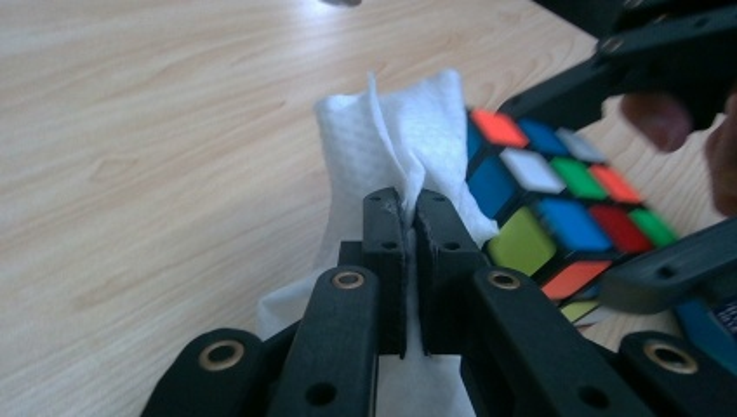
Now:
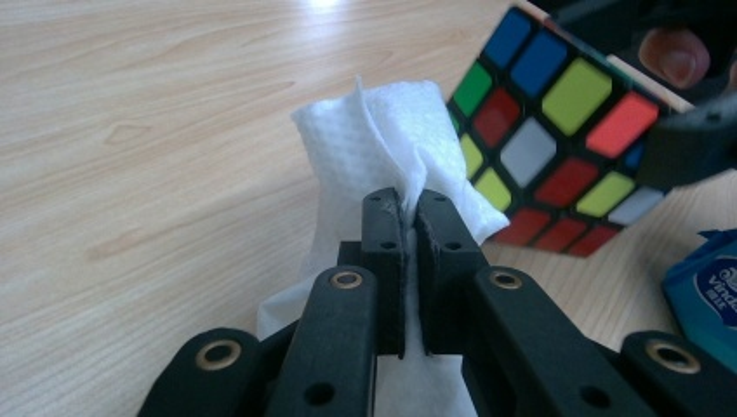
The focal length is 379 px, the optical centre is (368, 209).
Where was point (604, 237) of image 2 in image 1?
moved
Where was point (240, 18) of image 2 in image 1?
[229, 35]
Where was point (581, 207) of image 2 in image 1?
moved
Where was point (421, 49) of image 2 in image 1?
[416, 57]
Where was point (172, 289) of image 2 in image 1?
[161, 337]
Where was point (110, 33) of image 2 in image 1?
[95, 61]
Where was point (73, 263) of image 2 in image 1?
[58, 314]
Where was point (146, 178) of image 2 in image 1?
[133, 216]
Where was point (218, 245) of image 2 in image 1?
[208, 286]
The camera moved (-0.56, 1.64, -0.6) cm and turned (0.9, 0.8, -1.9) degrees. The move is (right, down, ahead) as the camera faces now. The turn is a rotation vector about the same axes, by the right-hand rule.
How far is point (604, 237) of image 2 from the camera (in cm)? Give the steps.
Match in image 1: it moved, so can't triangulate
Depth by eye ≈ 13.0 cm
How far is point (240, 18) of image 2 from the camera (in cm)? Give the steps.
Match in image 1: (229, 35)
Lens distortion: small
Without the rotation = (229, 35) rotated by (-0.9, -0.8, 1.9) degrees = (230, 37)
Shift in y = 37 − 18 = 19 px
Pixels from centre = 37 − 209 = -172 px
Depth = (focal length × move down − pixels from centre × move ahead) / shift = (379 × 1.64 − (-172) × (-0.6)) / 19 = (621.56 − 103.2) / 19 = 518.36 / 19 = 27.3 cm
